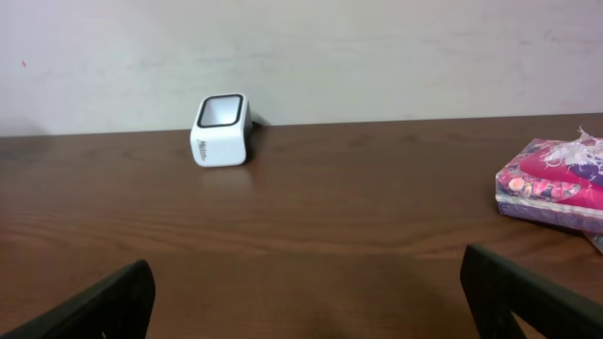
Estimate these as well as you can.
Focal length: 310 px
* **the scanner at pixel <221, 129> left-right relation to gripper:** left
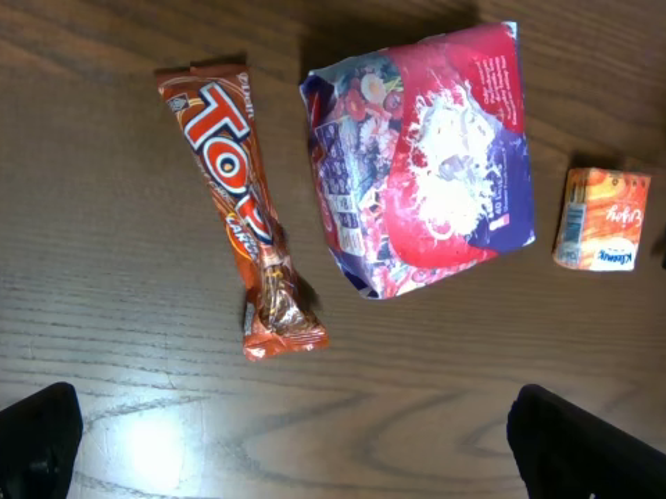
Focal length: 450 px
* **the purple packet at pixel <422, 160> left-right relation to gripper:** right
